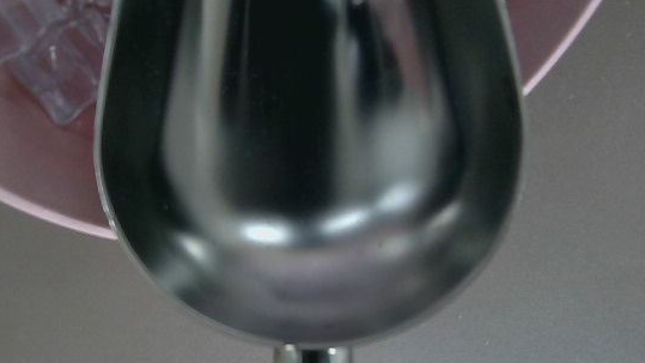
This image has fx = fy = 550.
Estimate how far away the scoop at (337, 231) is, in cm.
11.7
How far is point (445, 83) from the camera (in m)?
0.129
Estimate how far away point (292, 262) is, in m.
0.125
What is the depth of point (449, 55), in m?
0.129
